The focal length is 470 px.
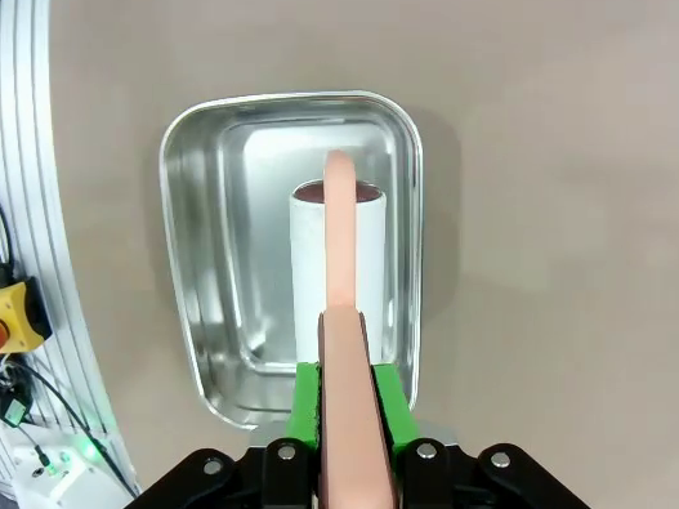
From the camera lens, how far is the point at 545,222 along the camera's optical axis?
0.26m

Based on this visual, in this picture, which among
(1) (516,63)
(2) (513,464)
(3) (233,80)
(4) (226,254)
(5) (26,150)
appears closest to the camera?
(2) (513,464)

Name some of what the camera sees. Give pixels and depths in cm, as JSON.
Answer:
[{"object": "white drum", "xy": [308, 269], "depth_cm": 19.2}]

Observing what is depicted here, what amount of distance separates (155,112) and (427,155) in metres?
0.17

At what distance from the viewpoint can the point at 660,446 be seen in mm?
302

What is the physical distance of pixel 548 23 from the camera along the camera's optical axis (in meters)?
0.23

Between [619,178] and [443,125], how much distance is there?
0.377 feet

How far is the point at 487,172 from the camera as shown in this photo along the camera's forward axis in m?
0.26

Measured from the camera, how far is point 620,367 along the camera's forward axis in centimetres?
28.5

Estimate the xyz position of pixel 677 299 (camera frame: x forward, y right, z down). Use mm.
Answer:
(266, 234, 29)

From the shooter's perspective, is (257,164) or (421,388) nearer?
(257,164)

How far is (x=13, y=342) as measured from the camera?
0.46m

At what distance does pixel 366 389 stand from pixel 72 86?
28.4cm

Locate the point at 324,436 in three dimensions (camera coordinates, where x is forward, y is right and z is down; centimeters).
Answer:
(11.2, -0.4, 4.5)

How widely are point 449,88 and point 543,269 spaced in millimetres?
124

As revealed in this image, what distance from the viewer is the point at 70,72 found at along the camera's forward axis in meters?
0.27

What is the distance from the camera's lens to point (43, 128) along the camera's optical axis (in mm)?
434

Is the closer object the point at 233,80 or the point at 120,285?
the point at 233,80
